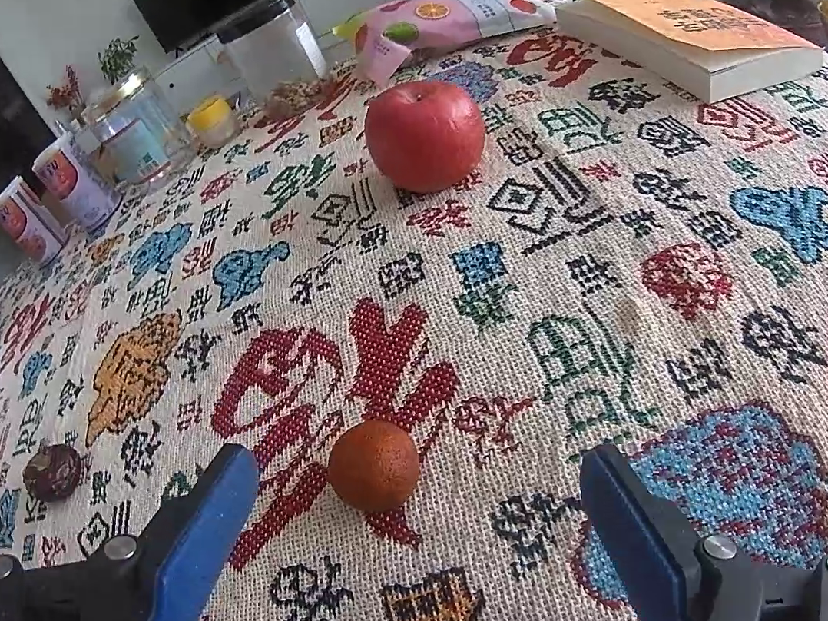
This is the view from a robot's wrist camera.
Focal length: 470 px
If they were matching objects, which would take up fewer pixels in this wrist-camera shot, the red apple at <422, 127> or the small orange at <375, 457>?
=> the red apple
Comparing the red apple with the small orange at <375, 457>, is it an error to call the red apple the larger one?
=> no
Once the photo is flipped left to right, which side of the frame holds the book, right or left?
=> left
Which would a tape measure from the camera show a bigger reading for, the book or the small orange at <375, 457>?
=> the book
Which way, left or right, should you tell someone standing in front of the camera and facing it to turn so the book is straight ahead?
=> left
